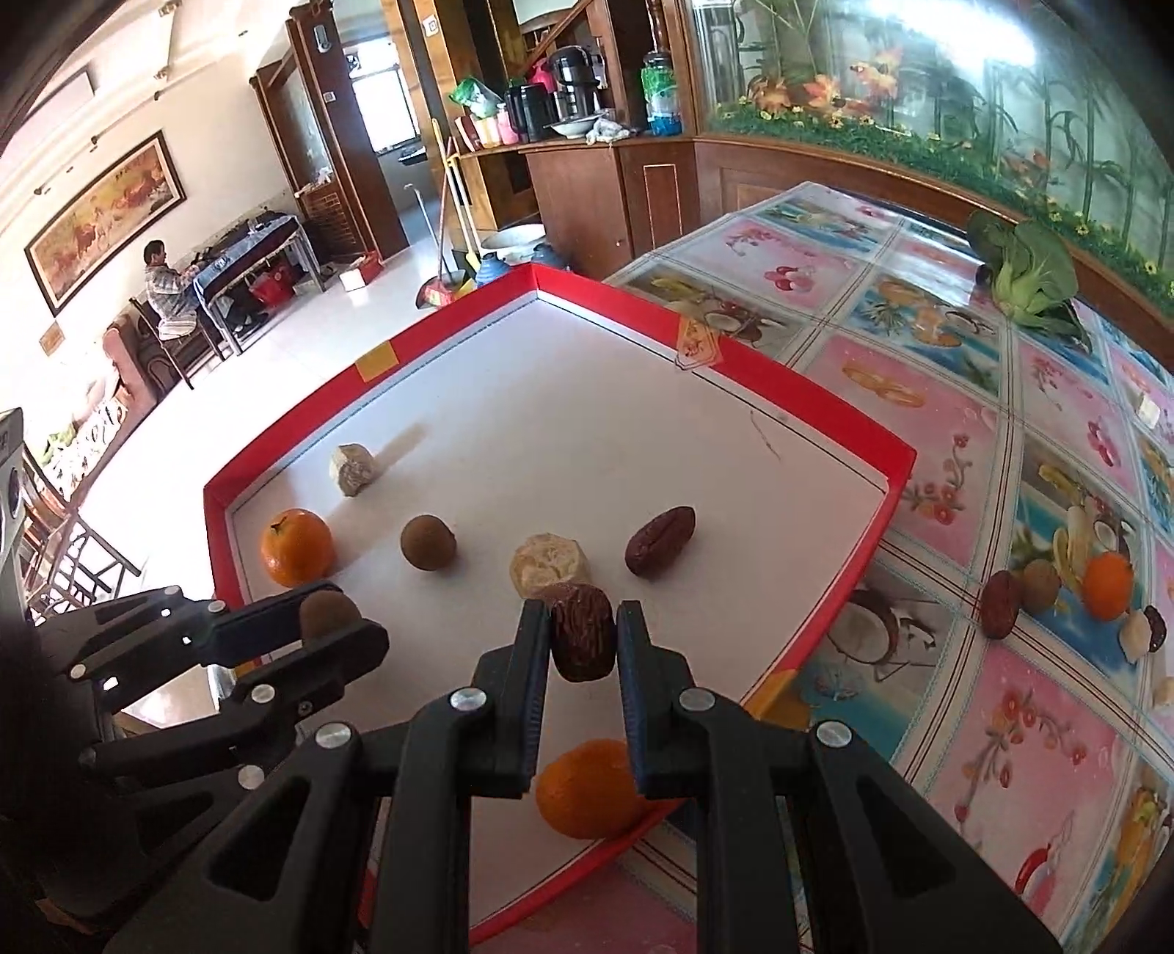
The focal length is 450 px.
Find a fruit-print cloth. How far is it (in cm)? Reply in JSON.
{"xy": [953, 470], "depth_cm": 17.0}
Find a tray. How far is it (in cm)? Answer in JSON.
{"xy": [733, 346], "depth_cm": 19.8}
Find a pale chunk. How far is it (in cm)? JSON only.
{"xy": [549, 563], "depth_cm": 15.1}
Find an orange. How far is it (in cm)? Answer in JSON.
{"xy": [588, 789], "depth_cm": 9.6}
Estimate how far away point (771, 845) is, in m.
0.04
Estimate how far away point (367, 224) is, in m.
2.70
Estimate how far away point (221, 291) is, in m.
2.22
